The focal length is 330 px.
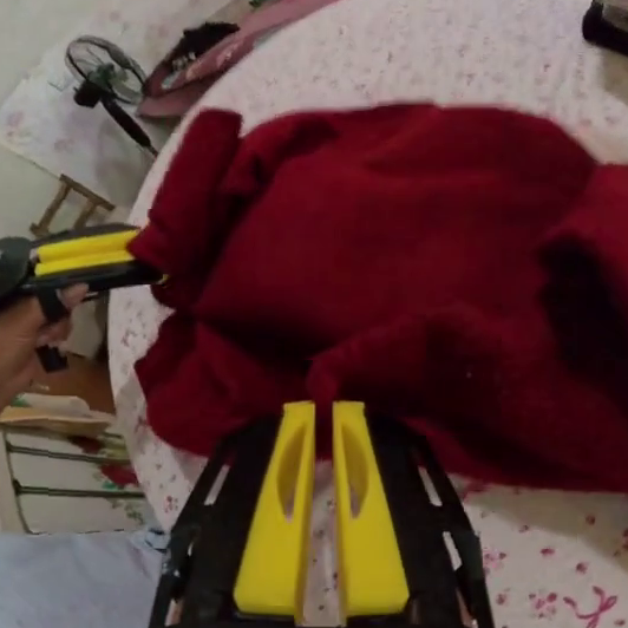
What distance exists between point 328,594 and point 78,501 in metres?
0.660

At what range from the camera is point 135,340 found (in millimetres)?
398

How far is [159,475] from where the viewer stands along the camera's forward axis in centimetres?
28.3

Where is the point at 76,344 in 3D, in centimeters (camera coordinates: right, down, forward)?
(-150.1, 10.0, 180.3)

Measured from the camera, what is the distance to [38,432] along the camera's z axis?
616 millimetres

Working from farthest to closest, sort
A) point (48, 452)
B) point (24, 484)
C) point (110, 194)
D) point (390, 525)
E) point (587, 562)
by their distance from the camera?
point (110, 194)
point (48, 452)
point (24, 484)
point (587, 562)
point (390, 525)

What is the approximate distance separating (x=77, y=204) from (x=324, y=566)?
2.051 metres

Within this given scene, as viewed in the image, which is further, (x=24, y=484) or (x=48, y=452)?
(x=48, y=452)

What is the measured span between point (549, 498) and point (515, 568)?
0.152ft

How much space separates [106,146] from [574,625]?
226.9 centimetres

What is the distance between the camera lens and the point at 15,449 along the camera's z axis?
0.523 meters

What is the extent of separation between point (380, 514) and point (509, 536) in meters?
0.145

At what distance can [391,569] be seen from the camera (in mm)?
54

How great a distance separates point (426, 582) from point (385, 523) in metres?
0.018

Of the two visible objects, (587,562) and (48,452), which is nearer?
(587,562)

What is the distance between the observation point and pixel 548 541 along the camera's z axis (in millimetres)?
129

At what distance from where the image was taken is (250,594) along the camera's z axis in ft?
0.158

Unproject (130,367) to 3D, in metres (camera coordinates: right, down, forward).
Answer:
(-0.232, 0.056, 0.379)

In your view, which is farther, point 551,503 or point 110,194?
point 110,194

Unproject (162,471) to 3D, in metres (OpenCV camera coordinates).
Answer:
(-0.154, 0.149, 0.283)

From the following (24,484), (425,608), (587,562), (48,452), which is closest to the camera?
(425,608)

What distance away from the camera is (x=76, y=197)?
5.024ft

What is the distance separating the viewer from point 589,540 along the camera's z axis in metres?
0.117
